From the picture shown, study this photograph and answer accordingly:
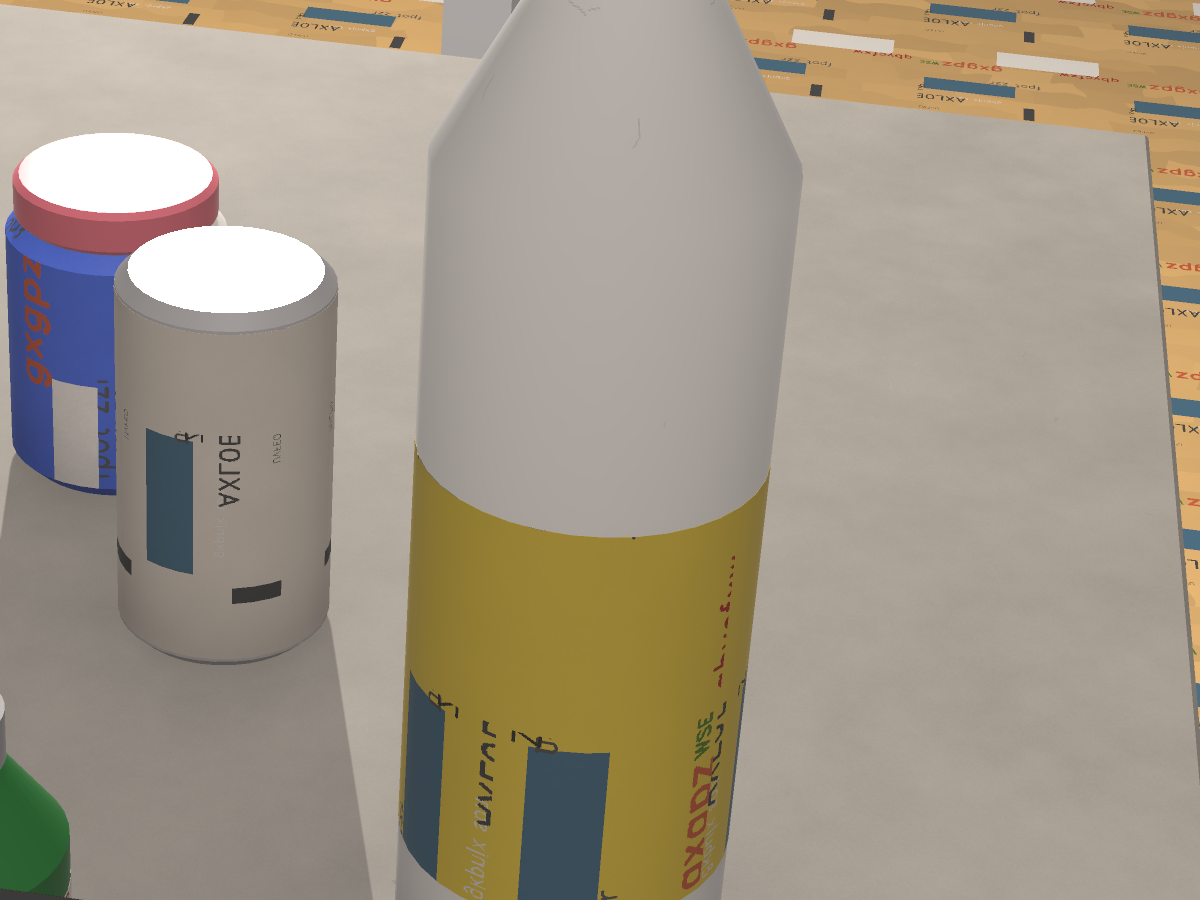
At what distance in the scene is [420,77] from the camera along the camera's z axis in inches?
51.96

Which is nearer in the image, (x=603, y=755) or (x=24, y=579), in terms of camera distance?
(x=603, y=755)

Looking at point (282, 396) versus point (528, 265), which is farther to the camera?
point (282, 396)

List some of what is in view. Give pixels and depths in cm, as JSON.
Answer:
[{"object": "can", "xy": [224, 442], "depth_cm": 86.2}]

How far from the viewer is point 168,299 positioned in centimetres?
85.0

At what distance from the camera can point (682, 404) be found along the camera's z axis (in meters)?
0.675

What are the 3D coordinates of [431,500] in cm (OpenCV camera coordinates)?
(-4.1, 1.2, 71.1)

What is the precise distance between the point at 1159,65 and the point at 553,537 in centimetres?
335.8

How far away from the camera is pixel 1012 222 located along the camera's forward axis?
1.229m

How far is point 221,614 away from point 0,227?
324 millimetres

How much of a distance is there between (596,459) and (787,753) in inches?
9.17

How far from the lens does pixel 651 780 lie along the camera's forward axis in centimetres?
72.9

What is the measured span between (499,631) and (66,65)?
66.8 centimetres

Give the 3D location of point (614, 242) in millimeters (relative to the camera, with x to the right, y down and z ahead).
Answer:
(3, -46, 651)

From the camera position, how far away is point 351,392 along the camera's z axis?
1062 mm

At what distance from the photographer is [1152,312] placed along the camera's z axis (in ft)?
3.820

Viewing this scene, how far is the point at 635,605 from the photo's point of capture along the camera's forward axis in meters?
0.700

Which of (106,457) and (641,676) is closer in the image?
(641,676)
